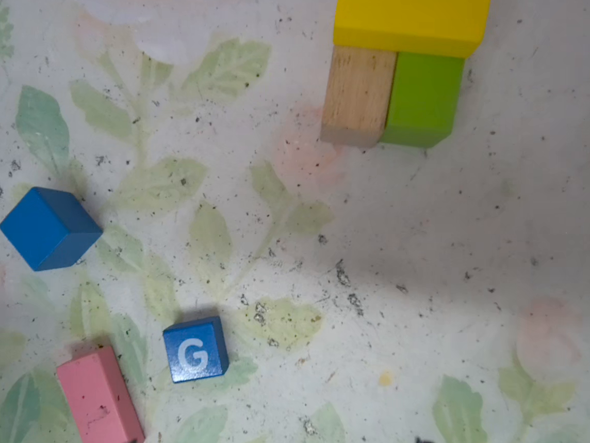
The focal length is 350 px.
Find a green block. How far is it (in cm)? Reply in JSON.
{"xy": [428, 75], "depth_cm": 15.5}
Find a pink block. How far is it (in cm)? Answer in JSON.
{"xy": [91, 380], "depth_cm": 20.1}
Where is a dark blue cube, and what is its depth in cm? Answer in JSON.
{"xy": [50, 227], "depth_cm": 18.1}
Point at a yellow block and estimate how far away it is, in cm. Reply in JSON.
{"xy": [414, 2], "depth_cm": 13.9}
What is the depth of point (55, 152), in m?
0.209
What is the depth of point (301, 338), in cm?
20.1
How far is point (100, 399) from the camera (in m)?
0.201
